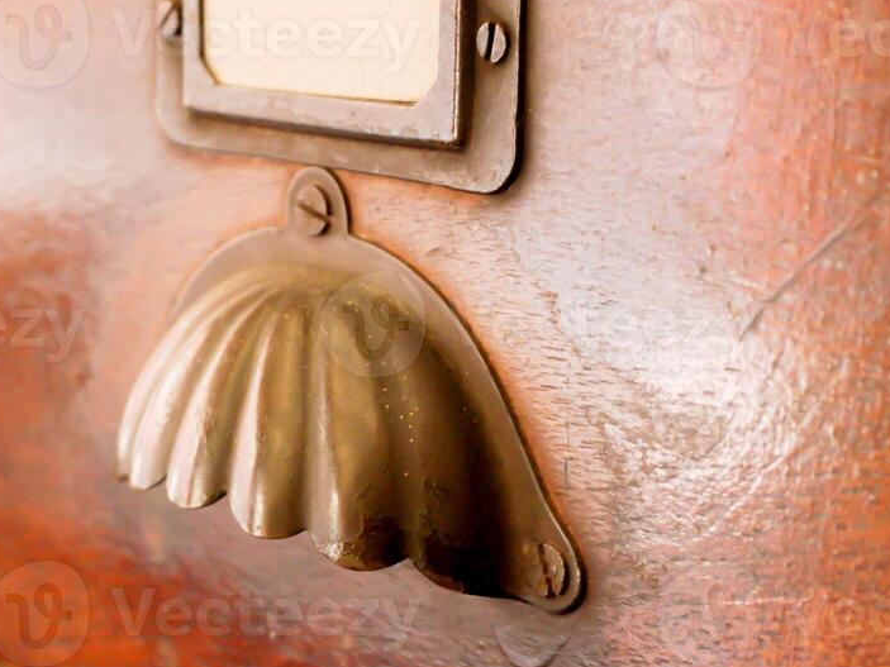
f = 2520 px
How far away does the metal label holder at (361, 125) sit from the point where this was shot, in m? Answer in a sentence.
The metal label holder at (361, 125) has a depth from the camera of 0.395m.
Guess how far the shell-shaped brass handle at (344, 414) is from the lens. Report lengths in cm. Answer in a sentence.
Looking through the camera, the shell-shaped brass handle at (344, 414) is about 37.8cm away.
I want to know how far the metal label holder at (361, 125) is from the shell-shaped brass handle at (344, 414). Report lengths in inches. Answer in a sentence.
Between the metal label holder at (361, 125) and the shell-shaped brass handle at (344, 414), the distance is 1.9in.
